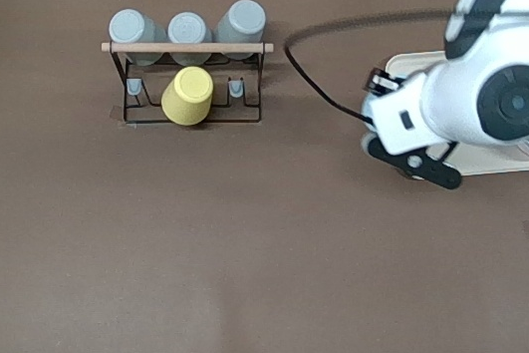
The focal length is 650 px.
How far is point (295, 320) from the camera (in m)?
1.006
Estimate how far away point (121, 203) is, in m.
1.063
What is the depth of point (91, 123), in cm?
110.8
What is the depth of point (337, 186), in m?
1.071
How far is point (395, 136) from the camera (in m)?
0.713
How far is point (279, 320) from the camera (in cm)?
100.4
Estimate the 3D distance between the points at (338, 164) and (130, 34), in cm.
40.5
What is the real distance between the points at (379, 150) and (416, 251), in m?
0.373
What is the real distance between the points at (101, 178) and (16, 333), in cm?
26.7
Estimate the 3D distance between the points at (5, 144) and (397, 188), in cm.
65.8
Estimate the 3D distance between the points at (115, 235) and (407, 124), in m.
0.538
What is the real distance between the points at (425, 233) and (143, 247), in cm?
45.3
